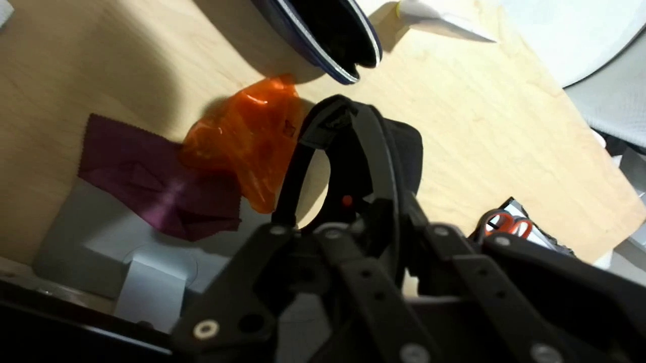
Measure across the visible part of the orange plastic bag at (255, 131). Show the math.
Physical size ≈ 12.0 cm
Endpoints: (230, 171), (292, 77)
Size in pixels = √((292 - 230)² + (171 - 77)²) = 113 px
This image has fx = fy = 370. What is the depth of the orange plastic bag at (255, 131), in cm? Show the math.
Distance = focal length · physical size / size in pixels = 370 · 12.0 / 113 = 39.3 cm
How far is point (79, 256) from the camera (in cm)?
42.8
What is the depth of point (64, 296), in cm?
42.2
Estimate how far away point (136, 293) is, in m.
0.41
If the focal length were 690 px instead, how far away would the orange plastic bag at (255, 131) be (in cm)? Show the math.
Distance = focal length · physical size / size in pixels = 690 · 12.0 / 113 = 73.3 cm
